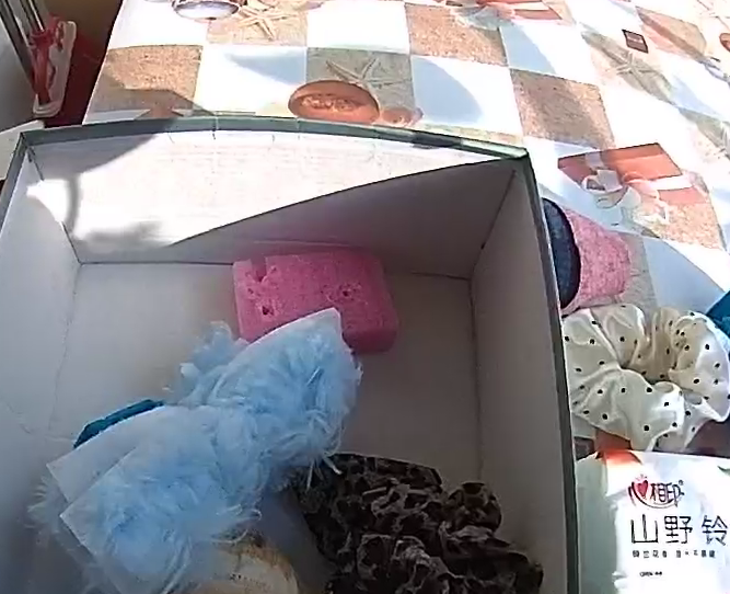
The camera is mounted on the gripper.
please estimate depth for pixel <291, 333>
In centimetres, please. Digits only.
25.1

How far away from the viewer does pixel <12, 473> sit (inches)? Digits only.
9.3

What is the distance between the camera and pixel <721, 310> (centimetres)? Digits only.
34.4

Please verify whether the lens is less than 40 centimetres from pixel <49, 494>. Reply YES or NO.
YES

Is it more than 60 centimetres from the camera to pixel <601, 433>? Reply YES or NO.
NO

